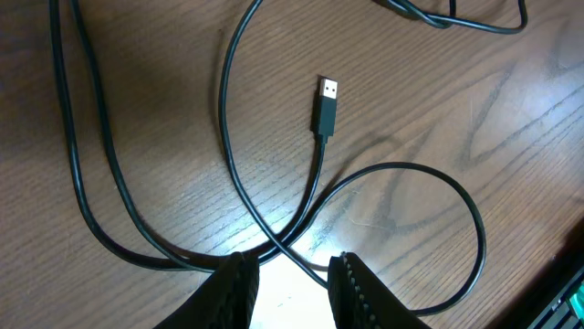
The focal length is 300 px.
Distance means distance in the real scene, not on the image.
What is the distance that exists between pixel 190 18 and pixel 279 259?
170mm

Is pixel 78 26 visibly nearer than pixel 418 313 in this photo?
Yes

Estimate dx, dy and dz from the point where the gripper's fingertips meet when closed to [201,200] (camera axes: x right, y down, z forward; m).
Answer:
(-0.060, -0.010, 0.098)

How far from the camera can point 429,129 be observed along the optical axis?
9.69 inches

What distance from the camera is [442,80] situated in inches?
9.74

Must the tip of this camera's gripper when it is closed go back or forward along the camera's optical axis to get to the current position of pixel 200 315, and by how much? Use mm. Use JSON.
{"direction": "back", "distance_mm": 37}

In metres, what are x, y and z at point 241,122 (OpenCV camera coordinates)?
(-0.035, -0.029, 0.198)

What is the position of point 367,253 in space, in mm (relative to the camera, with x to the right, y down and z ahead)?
(58, 70, 235)

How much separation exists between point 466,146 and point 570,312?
201 millimetres

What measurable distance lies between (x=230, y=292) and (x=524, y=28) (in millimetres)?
343

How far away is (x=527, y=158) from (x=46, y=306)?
0.398 meters

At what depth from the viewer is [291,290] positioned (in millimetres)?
216

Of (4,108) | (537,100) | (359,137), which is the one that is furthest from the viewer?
(537,100)

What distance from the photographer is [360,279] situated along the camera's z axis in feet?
0.244

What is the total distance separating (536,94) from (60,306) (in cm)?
41.5

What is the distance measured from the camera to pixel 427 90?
243 mm

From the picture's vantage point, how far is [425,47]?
0.788 ft

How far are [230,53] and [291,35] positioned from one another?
0.046 m

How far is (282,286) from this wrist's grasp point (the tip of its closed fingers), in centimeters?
13.0

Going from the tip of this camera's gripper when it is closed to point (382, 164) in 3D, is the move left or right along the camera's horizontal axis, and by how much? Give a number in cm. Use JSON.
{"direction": "right", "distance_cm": 7.0}

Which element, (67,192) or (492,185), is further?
(492,185)

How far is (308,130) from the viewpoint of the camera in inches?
8.40

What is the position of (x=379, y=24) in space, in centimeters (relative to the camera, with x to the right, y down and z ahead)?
(6.5, -10.7, 22.6)

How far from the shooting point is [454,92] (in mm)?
252

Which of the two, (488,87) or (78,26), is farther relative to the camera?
(488,87)

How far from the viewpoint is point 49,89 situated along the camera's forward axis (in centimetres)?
16.4

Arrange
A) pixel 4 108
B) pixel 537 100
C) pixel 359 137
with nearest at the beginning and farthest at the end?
1. pixel 4 108
2. pixel 359 137
3. pixel 537 100
